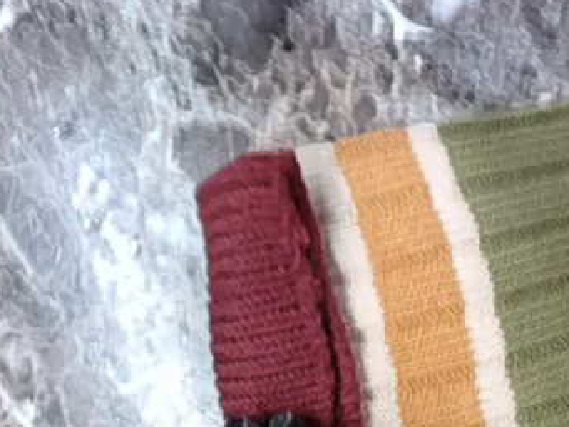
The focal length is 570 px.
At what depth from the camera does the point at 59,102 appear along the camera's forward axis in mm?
132

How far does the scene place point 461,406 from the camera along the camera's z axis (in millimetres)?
94

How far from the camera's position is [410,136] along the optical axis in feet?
0.359

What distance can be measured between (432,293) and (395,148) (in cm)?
2.9

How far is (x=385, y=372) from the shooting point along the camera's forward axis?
97 millimetres

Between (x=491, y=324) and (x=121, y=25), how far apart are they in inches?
4.27

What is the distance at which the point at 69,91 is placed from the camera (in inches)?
5.20

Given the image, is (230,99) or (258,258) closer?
(258,258)

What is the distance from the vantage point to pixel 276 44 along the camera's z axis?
12.5 cm

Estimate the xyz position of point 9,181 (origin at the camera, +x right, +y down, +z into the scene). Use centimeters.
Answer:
(-6.7, -0.7, 12.9)

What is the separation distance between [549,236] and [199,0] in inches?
3.75

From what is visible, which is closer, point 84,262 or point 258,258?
point 258,258

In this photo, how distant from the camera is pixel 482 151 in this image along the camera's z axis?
105 millimetres

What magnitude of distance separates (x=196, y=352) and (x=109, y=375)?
0.067 feet

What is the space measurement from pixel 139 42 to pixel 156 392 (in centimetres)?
8.1

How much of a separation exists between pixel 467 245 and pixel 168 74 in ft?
0.250

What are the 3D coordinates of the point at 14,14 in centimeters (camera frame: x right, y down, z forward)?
(-7.6, -5.5, 14.2)

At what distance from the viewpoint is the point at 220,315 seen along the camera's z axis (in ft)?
0.330

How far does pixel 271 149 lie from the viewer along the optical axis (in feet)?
0.391

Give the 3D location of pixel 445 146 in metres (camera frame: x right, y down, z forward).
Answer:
(0.031, -0.013, 0.107)

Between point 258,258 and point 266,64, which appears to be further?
point 266,64
